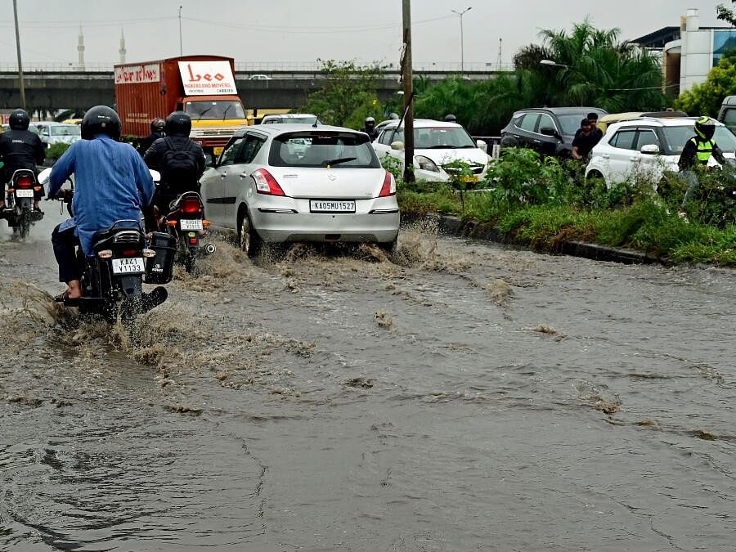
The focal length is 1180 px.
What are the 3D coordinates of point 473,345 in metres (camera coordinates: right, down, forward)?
(0.77, 0.50, 8.57)

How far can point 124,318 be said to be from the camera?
8.67m

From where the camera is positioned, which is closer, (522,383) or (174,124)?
(522,383)

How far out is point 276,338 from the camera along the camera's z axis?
8800mm

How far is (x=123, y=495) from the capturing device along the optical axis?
5.25 m

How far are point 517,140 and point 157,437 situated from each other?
21678 millimetres

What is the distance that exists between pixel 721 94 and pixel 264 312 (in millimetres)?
28135

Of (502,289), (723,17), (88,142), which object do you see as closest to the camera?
(88,142)

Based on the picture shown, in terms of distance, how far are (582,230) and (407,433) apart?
8.98m

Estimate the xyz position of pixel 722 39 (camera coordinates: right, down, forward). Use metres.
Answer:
(13.30, -8.87, 44.23)

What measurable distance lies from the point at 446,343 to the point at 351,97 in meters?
41.7

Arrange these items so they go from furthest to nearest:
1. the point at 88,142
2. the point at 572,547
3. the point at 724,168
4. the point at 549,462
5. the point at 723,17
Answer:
the point at 723,17, the point at 724,168, the point at 88,142, the point at 549,462, the point at 572,547

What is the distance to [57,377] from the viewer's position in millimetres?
7743

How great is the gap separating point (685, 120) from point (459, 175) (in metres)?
3.96

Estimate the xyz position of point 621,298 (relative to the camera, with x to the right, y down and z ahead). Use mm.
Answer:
(2308, 201, 10748)

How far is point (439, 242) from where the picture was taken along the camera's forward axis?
1631 cm

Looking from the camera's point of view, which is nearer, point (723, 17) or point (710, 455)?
point (710, 455)

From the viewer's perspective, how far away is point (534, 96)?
142 feet

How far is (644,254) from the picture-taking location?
13.2 metres

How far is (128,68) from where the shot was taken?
4107cm

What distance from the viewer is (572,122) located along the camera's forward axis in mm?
26559

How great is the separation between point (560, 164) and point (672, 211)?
16.6 ft

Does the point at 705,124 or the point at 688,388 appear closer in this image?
the point at 688,388
